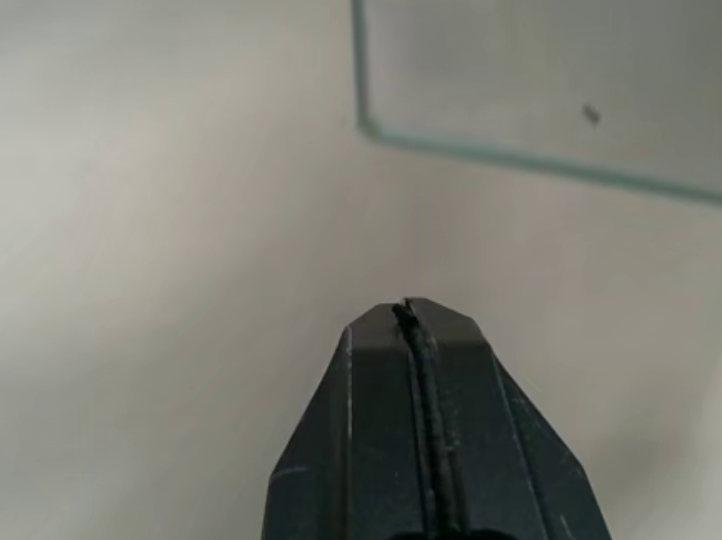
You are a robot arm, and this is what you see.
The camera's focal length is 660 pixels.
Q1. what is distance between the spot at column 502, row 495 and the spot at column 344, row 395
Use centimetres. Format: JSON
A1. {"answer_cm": 2.0}

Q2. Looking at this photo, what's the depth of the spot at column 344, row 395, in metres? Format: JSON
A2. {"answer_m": 0.070}

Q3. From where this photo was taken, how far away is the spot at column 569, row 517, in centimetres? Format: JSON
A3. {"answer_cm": 6.0}

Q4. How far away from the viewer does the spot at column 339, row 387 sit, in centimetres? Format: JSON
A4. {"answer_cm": 7.2}

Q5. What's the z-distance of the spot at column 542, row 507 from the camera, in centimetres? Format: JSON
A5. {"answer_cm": 6.0}

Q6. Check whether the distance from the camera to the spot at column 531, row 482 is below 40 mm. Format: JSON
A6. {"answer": false}

